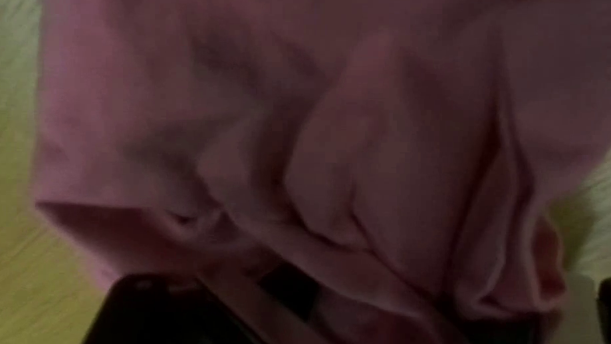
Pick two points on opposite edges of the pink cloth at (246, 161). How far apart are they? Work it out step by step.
Actual size ~ 15.6 cm
Edges: (34, 161), (598, 161)
Size in pixels = 598 - 34 = 564 px
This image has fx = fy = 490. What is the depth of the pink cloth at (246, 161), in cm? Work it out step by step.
Depth = focal length * actual size / size in pixels = 490 * 15.6 / 564 = 13.6 cm
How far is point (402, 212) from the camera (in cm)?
12.3
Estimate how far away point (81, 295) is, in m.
0.184
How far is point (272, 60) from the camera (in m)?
0.127
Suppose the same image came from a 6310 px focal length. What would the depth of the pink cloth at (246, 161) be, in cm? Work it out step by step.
Depth = focal length * actual size / size in pixels = 6310 * 15.6 / 564 = 174.5 cm
